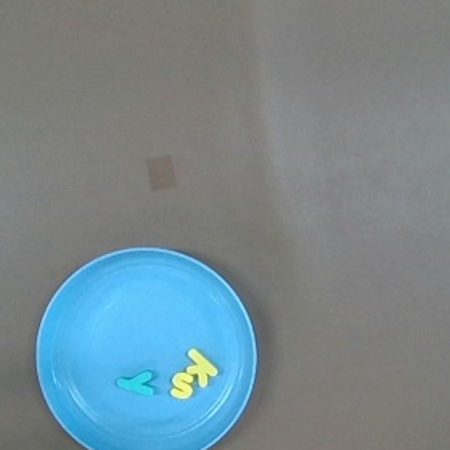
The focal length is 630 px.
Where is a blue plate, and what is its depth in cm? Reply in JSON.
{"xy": [124, 323], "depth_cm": 57.5}
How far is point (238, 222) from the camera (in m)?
0.573
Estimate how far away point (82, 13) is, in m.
0.561
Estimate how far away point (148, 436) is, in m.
0.577
